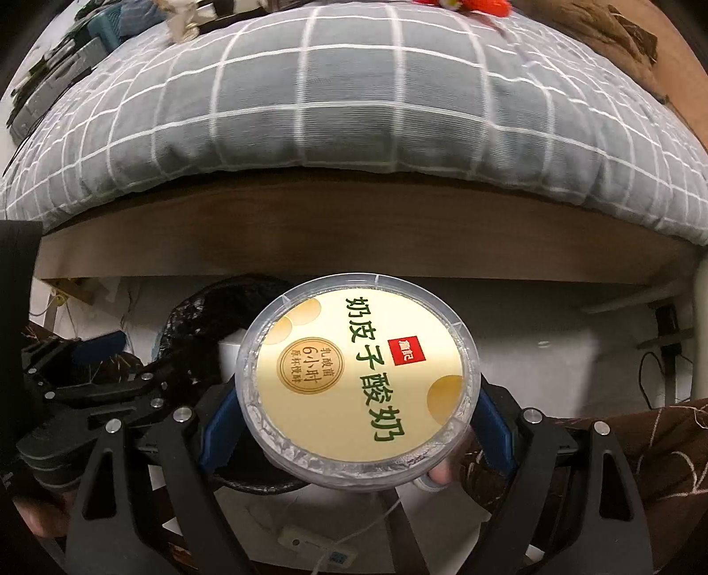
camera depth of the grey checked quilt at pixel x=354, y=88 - 11 cm
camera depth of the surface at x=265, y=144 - 12 cm
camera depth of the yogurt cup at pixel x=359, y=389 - 8 cm
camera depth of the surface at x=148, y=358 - 53 cm
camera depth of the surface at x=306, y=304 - 11 cm
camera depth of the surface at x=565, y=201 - 15 cm
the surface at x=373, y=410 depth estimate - 8 cm
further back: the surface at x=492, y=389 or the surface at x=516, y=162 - the surface at x=516, y=162
